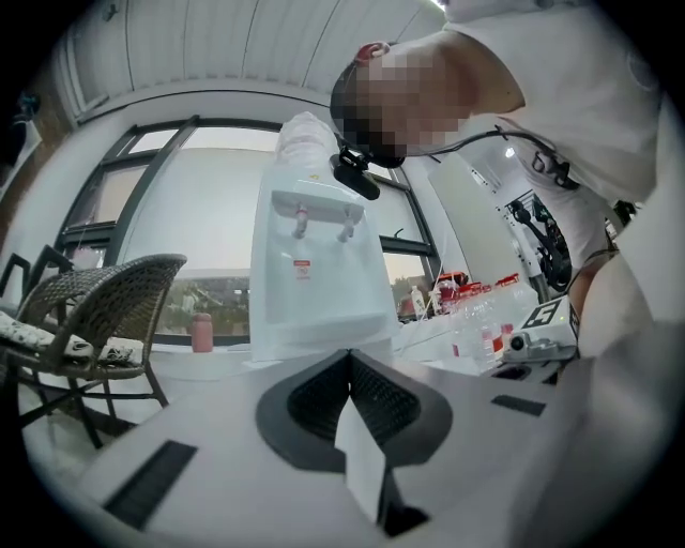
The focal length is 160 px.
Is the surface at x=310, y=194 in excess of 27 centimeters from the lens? Yes.
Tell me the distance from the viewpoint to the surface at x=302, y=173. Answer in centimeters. ~37.6 centimeters.
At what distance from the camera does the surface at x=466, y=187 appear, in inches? ~47.2 inches.
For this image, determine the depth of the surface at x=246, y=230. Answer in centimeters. ~94.3 centimeters.
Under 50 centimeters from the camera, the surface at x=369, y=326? Yes.
